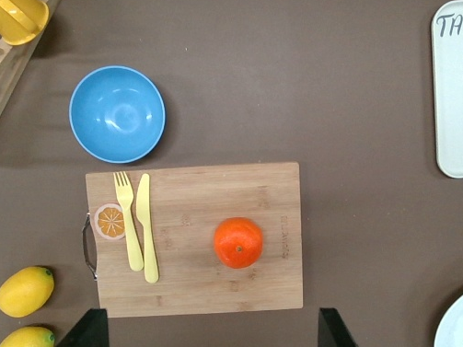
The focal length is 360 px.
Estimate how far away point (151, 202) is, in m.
0.553
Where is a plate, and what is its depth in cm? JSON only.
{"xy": [118, 115], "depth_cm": 53.6}
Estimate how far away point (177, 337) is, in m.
0.595
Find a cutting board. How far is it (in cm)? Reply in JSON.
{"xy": [191, 198], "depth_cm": 55.2}
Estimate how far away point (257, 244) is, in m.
0.509
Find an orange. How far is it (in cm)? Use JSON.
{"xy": [237, 237], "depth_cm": 50.4}
